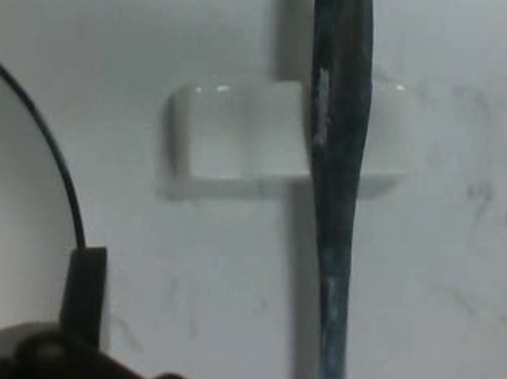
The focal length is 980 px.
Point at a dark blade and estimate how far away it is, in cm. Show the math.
Pixel: (340, 76)
Edges: (311, 158), (361, 160)
Apparent size = √((361 − 311)² + (160 − 158)²) = 50 px
Physical size ≈ 1.6 cm
Distance from the camera = focal length × physical size ÷ apparent size = 980 × 1.6 ÷ 50 = 31.4 cm
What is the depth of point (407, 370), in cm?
31.9
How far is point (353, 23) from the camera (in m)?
0.312
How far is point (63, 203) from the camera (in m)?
0.305
